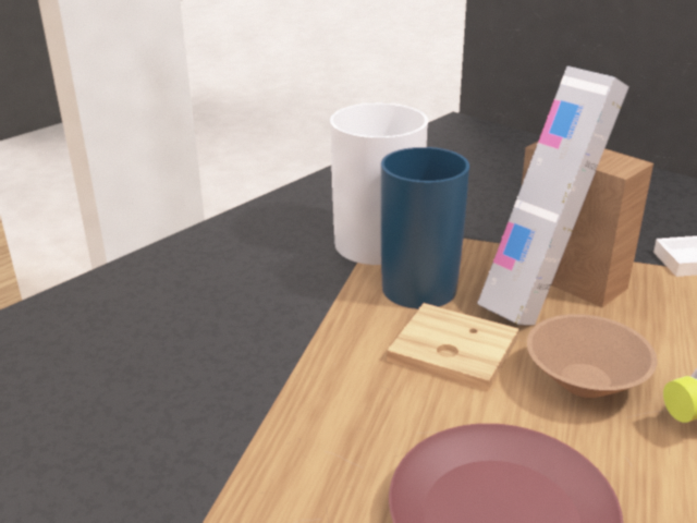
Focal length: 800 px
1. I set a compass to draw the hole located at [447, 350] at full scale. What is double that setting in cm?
1.8 cm
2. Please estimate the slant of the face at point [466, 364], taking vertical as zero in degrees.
90°
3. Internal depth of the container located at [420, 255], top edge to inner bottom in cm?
12.4 cm
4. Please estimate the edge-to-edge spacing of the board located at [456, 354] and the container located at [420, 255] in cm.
0.6 cm
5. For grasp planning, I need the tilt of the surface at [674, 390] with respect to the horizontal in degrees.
90°
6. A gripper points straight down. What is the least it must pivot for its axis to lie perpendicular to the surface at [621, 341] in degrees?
48°
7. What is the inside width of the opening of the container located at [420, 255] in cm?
7.1 cm
